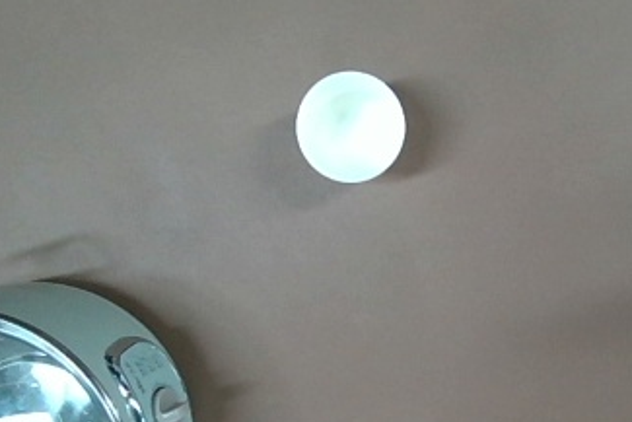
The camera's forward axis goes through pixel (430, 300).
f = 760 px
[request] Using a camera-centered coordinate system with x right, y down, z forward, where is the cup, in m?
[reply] [-0.060, -0.132, 0.568]
